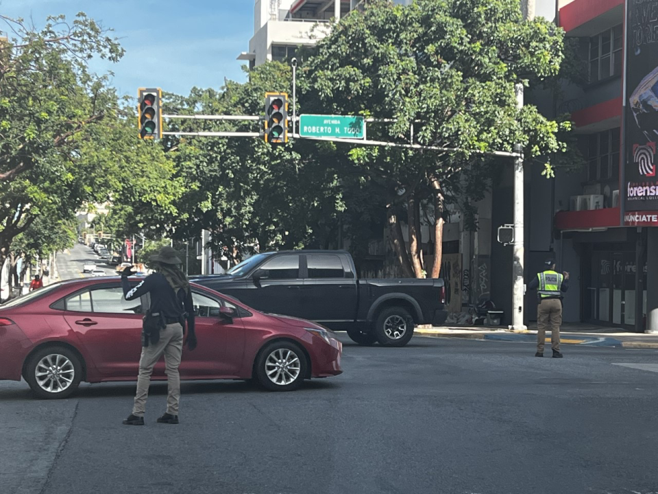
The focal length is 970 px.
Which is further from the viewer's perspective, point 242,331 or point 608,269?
point 608,269

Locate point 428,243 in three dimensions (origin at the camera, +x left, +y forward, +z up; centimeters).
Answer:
(-417, 4081, 16)

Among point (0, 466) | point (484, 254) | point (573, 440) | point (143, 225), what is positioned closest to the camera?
point (0, 466)

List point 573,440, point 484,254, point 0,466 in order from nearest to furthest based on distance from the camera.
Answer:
point 0,466, point 573,440, point 484,254

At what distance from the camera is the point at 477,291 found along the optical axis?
1372 inches

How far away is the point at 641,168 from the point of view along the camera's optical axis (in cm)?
2606

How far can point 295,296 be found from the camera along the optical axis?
1919 cm

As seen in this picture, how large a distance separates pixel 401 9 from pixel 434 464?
22.6m

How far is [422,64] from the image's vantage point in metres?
28.6

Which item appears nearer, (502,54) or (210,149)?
(502,54)

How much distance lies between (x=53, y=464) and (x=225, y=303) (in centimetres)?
433

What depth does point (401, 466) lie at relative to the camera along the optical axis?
767 centimetres

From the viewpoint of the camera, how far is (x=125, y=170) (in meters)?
34.2

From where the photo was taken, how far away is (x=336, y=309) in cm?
1934

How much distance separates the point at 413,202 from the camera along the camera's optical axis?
105 feet

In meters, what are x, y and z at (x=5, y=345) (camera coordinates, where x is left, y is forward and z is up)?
(3.63, 10.88, -1.10)

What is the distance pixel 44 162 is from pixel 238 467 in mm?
24759

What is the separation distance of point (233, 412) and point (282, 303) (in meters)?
8.83

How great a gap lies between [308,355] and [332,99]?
1810cm

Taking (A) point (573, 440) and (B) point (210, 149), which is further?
(B) point (210, 149)

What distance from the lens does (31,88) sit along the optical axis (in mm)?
31797

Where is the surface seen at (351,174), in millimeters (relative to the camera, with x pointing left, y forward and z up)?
(-729, 31750, 2366)

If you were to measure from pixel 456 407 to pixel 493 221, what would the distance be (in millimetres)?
24206
